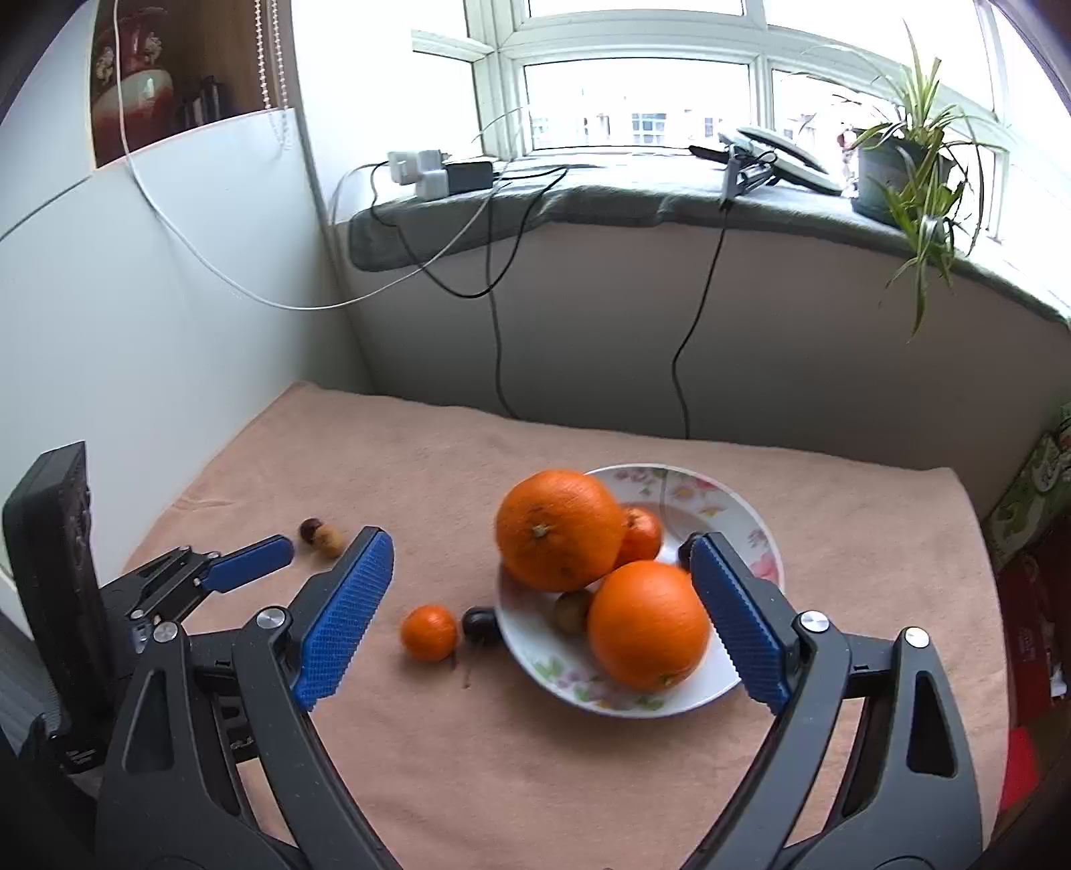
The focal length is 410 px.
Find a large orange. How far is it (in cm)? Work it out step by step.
Location: (559, 524)
Opposite edges: (495, 531), (624, 531)
Span in pixels = 624 - 495 = 129 px
Physical span ≈ 7.3 cm
Depth = focal length × physical span / span in pixels = 410 × 7.3 / 129 = 23.2 cm
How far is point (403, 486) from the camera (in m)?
0.347
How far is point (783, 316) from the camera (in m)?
0.377
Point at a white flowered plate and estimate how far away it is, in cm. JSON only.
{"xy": [689, 502], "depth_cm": 27.6}
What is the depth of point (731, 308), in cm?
39.4
